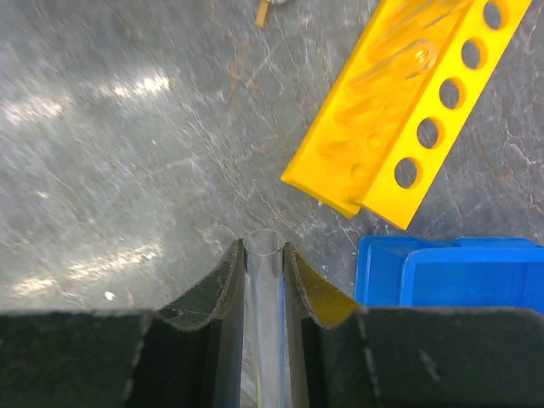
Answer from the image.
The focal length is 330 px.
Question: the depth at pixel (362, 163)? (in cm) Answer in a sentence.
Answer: Pixel (362, 163) sits about 30.1cm away.

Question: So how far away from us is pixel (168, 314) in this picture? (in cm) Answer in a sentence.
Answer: Pixel (168, 314) sits about 7.3cm away.

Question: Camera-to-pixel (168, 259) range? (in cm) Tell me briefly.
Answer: Somewhere near 28.9cm.

